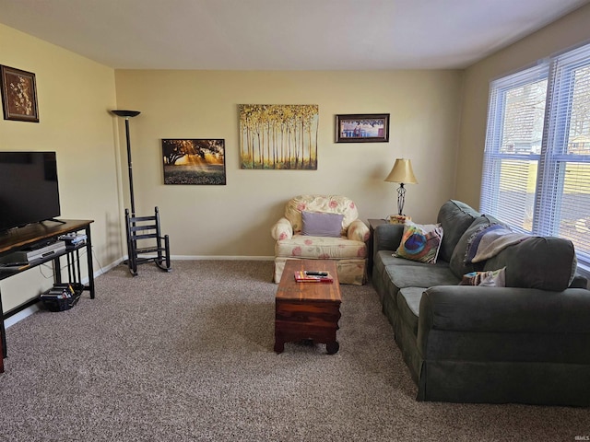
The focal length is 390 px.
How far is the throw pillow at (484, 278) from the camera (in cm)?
236.1
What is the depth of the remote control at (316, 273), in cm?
312.3
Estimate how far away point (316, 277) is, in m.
3.06
